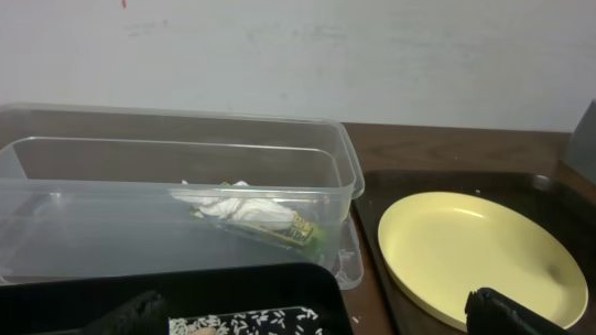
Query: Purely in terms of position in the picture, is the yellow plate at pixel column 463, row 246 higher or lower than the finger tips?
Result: higher
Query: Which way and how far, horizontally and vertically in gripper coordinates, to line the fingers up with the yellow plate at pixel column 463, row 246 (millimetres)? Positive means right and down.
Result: [149, 144]
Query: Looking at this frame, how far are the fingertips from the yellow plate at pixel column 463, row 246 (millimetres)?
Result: 306
